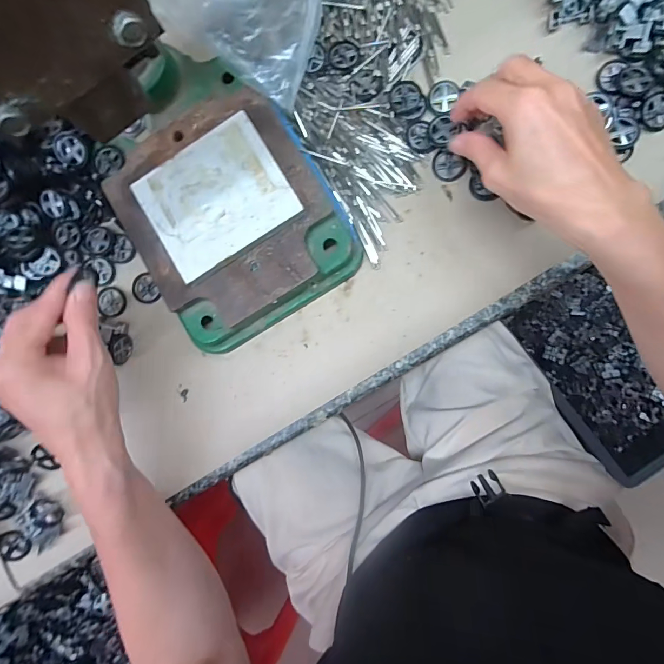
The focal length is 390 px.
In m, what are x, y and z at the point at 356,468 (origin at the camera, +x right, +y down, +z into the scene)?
(0.031, 0.173, 0.496)

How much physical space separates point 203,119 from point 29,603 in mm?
608

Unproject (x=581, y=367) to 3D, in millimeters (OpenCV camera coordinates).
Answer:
(486, 70, 762)

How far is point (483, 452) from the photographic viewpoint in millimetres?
441

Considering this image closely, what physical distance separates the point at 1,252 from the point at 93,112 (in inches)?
10.62

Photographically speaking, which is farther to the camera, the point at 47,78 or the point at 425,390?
the point at 425,390

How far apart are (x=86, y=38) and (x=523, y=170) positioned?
228mm

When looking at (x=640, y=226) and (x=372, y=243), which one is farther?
(x=372, y=243)

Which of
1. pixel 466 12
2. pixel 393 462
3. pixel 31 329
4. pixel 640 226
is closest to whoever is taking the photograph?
pixel 640 226

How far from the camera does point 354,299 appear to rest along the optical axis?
337 mm

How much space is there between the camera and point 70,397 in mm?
248

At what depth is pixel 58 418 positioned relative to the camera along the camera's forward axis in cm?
24.7

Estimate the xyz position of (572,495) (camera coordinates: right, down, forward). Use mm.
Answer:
(254, 172, 412)

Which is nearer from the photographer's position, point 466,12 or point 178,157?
point 178,157

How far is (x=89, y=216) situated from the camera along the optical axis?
36.1 centimetres

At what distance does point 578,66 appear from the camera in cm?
32.3

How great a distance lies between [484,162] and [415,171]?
73 millimetres

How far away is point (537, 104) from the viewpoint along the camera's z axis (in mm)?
229

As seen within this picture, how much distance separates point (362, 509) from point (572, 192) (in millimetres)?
388

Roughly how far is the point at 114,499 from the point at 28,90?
0.241 metres

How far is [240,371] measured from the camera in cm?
34.3

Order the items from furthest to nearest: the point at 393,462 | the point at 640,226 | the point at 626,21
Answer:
the point at 393,462
the point at 626,21
the point at 640,226

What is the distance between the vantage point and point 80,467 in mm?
256
